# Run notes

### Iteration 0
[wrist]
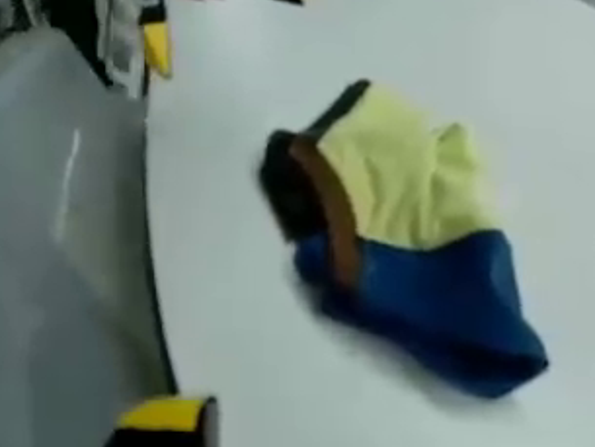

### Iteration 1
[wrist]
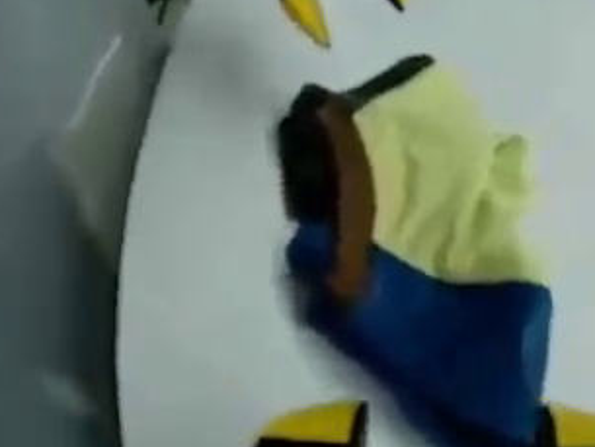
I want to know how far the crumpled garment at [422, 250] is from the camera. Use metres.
About 0.200 meters
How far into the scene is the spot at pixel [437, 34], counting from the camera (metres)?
About 0.450 meters
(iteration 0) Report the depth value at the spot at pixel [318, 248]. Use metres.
About 0.260 meters
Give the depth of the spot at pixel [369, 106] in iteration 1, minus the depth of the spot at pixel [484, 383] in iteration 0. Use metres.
0.047 meters
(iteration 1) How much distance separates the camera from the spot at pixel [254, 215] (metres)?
About 0.256 meters
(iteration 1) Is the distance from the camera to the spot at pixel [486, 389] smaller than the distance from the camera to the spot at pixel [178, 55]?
Yes
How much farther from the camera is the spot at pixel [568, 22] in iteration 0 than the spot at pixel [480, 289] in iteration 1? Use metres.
0.547 meters
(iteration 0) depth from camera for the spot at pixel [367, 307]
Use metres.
About 0.232 meters
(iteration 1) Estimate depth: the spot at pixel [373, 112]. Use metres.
About 0.241 meters
